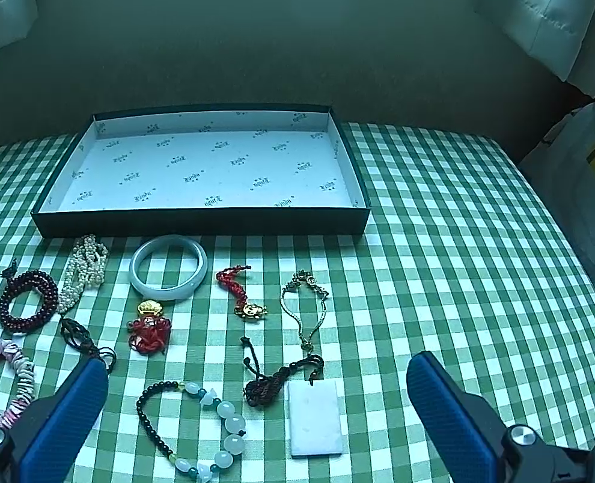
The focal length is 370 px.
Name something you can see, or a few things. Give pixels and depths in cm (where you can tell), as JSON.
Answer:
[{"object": "pale bangle", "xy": [168, 267]}, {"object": "pink shell bracelet", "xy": [3, 383]}, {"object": "table", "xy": [433, 243], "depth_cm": 36.5}, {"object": "black-and-white bead bracelet", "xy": [192, 429]}, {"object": "dark red bead bracelet", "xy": [28, 300]}, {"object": "shallow dark tray", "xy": [202, 222], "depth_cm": 32.6}]

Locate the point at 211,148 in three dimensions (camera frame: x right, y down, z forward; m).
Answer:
(-0.105, -0.116, 0.442)

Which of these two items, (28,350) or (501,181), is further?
(501,181)

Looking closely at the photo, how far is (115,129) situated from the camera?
0.45 meters

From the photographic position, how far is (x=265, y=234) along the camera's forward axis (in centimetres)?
34.8

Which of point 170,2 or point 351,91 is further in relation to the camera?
point 351,91

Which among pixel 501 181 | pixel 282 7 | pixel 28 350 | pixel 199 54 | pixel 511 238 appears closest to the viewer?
pixel 28 350

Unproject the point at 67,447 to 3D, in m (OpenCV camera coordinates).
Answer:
(-0.058, 0.054, 0.071)

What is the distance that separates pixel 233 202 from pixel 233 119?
0.516 feet

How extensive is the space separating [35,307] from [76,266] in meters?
0.06

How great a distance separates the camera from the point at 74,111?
0.59 meters

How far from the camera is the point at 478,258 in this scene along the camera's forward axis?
359 mm

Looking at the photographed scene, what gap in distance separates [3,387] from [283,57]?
0.61 metres

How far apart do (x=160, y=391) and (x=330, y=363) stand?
12.6 centimetres

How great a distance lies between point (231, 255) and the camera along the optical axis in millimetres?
328

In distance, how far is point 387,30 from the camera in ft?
1.82

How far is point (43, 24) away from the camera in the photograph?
0.45 metres

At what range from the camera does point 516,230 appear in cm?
39.8
